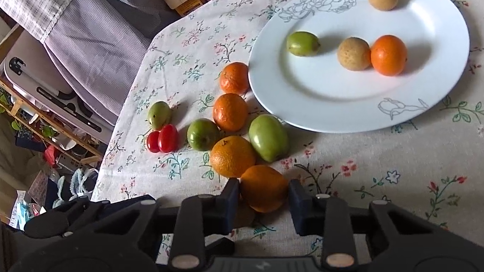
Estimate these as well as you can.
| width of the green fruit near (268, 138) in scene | 2.6 cm |
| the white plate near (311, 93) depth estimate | 20.6 cm |
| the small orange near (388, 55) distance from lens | 16.3 cm |
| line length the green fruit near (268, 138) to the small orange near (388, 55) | 10.3 cm |
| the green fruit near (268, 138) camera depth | 18.5 cm |
